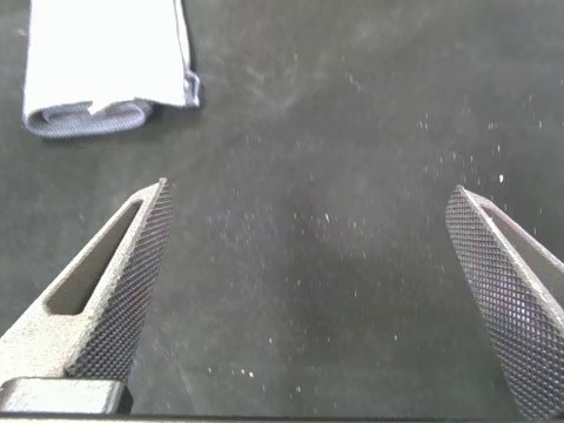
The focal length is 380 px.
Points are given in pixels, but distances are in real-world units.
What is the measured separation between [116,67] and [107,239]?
0.161 m

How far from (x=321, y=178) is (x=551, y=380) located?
15.2cm

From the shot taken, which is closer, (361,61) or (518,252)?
(518,252)

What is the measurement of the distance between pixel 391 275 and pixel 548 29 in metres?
0.214

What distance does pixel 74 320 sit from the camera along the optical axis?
0.258ft

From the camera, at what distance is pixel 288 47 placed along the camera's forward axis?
254 millimetres

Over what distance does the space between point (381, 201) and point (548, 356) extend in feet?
0.446

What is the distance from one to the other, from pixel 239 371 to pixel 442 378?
3.70 inches

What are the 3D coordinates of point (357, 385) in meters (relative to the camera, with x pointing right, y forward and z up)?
(0.035, 0.173, -0.080)

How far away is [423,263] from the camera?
196 mm

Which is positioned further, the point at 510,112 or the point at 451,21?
the point at 451,21

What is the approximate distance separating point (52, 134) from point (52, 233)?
6.3 centimetres

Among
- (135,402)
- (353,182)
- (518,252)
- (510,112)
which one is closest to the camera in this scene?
(518,252)

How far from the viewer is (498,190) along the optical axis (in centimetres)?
21.3

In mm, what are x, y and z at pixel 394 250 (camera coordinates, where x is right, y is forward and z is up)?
(59, 199, -21)

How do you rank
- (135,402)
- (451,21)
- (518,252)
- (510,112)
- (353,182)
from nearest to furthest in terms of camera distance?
(518,252) → (135,402) → (353,182) → (510,112) → (451,21)

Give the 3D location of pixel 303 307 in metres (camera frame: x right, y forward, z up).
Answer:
(0.011, 0.187, -0.047)

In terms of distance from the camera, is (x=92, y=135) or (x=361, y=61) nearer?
(x=92, y=135)

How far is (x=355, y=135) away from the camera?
8.94 inches

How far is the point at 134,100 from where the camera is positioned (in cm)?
21.9

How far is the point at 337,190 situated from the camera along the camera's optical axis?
21.3 centimetres

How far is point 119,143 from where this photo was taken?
0.735 feet

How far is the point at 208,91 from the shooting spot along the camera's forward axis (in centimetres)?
24.0
